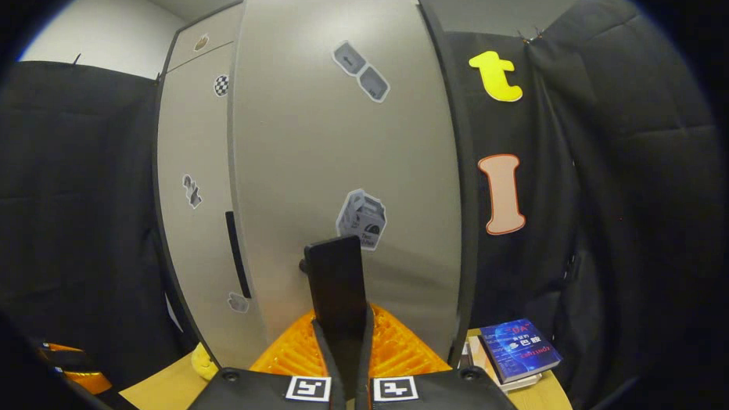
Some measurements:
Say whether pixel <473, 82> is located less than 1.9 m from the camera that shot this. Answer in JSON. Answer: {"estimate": true}
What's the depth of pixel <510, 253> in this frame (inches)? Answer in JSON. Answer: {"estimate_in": 31.7}
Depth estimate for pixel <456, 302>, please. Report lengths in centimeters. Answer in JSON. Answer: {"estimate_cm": 29.7}
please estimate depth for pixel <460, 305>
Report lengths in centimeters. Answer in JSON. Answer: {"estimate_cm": 29.7}
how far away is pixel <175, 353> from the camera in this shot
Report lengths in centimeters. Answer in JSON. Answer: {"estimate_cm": 66.8}
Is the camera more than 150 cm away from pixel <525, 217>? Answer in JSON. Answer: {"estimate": false}
